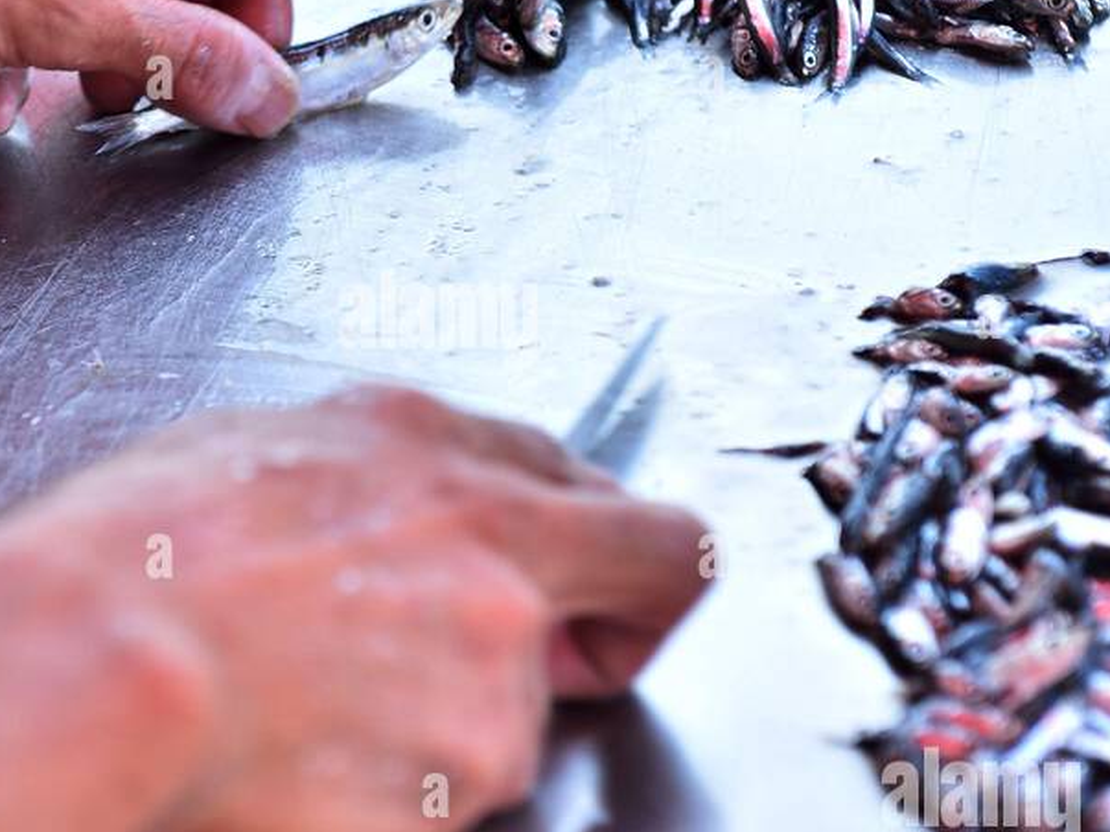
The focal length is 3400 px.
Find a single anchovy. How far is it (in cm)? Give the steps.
Pixel: (317, 67)
Endpoints: (102, 144), (461, 15)
Apparent span = sqrt((461 - 102)**2 + (144 - 15)**2) = 381 px
True span ~ 9.2 cm
Distance from the camera = focal length * true span / apparent span = 3400 * 9.2 / 381 = 82.1 cm
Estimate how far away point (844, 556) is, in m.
0.659
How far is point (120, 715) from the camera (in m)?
0.551
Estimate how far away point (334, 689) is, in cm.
57.5
